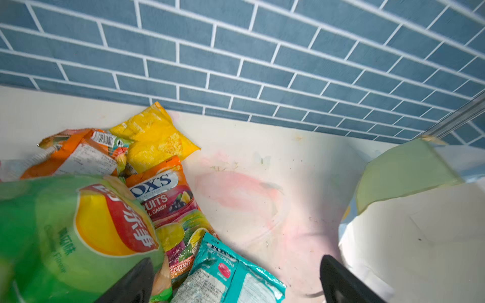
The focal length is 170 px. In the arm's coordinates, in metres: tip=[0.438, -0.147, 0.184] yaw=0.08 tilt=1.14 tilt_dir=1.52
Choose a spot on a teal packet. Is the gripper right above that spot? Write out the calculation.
Teal packet: pixel (224, 278)
Where the gripper would land: (202, 285)
Offset right in the picture ≈ 0.026 m
Offset up in the picture ≈ 0.007 m
Picture right, in the arm's axes = (cos(yaw), sin(yaw)) = (cos(0.08), sin(0.08)) = (0.997, 0.080)
Picture up, in the arm's axes = (-sin(yaw), cos(yaw)) = (-0.080, 0.997)
Move = offset right · picture right + offset up · picture up = 0.026 · (0.997, 0.080) + 0.007 · (-0.080, 0.997) = (0.025, 0.009) m
Goal = tip + move = (0.438, -0.147) + (0.025, 0.009) = (0.463, -0.138) m
Distance to move = √(0.025² + 0.009²) = 0.027 m
Lined up (within 0.02 m)? 0.027 ≥ 0.02, so no
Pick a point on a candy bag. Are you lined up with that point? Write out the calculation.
Candy bag: pixel (159, 187)
Where the gripper would land: (202, 285)
Offset right in the picture ≈ -0.074 m
Offset up in the picture ≈ 0.111 m
Picture right, in the arm's axes = (cos(yaw), sin(yaw)) = (cos(0.08), sin(0.08)) = (0.997, 0.080)
Picture up, in the arm's axes = (-sin(yaw), cos(yaw)) = (-0.080, 0.997)
Move = offset right · picture right + offset up · picture up = -0.074 · (0.997, 0.080) + 0.111 · (-0.080, 0.997) = (-0.083, 0.105) m
Goal = tip + move = (0.438, -0.147) + (-0.083, 0.105) = (0.355, -0.042) m
Distance to move = √((-0.083)² + 0.105²) = 0.134 m
Lined up (within 0.02 m)? 0.134 ≥ 0.02, so no
